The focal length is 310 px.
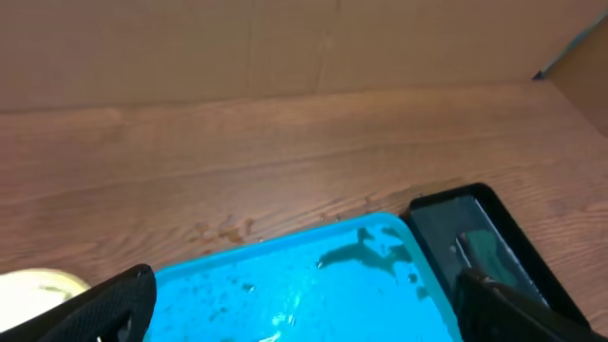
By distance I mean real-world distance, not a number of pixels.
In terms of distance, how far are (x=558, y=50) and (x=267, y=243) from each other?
93.2cm

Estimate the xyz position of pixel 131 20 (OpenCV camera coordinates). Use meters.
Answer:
(-0.252, -0.220, 0.442)

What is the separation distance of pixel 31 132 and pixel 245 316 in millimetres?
449

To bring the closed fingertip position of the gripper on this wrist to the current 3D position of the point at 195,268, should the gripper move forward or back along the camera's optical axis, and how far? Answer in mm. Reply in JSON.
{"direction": "forward", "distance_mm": 322}

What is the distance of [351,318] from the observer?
429mm

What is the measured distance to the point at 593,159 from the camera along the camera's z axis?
29.82 inches

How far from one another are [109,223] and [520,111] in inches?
37.61

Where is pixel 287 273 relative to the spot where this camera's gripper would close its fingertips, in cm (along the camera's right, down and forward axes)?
(-2.5, 11.2, 35.1)

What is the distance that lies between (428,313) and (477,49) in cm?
60.4

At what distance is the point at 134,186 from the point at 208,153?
127 mm

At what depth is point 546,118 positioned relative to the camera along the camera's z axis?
81.8cm

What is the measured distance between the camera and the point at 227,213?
1.582 feet

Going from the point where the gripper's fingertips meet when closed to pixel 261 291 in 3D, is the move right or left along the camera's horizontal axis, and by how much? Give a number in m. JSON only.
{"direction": "left", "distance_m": 0.060}

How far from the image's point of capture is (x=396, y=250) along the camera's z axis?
0.500m

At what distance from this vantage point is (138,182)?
1.574ft

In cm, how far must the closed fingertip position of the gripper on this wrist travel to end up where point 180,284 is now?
37.2

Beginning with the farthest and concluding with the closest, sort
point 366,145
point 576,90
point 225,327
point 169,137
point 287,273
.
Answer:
point 576,90, point 366,145, point 169,137, point 287,273, point 225,327

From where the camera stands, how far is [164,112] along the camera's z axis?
56.5cm

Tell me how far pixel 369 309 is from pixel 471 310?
1.277 feet

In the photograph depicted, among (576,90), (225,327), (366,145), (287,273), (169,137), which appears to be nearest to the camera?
(225,327)

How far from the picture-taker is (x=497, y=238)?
21.65 inches

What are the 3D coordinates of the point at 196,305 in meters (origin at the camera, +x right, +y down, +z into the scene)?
(-0.142, 0.173, 0.399)

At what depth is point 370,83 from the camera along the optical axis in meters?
0.704

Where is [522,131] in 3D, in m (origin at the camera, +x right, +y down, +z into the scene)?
(0.543, -0.101, 0.763)

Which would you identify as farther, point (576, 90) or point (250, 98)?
point (576, 90)

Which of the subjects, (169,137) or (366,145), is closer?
(169,137)
